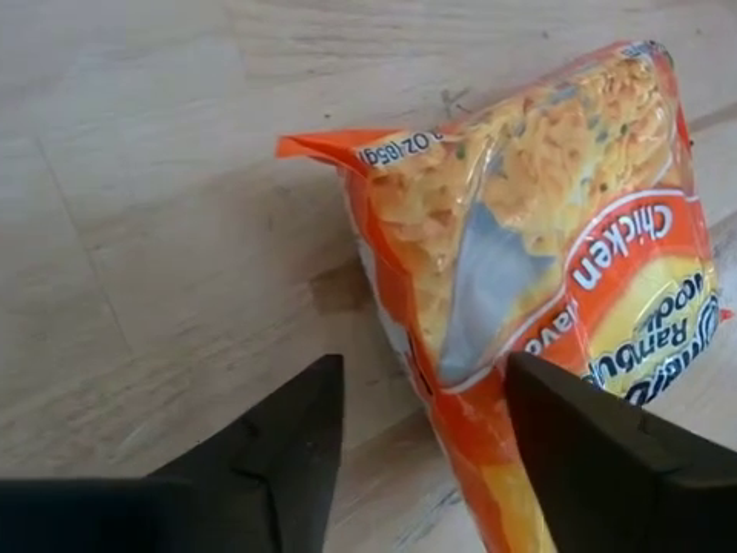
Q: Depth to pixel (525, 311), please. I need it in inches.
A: 4.6 inches.
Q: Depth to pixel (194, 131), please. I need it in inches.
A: 4.5 inches.
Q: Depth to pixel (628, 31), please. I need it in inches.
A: 7.5 inches.
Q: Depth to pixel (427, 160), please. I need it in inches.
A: 4.0 inches.
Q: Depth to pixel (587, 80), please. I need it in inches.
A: 5.1 inches.
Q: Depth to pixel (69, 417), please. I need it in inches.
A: 4.2 inches.
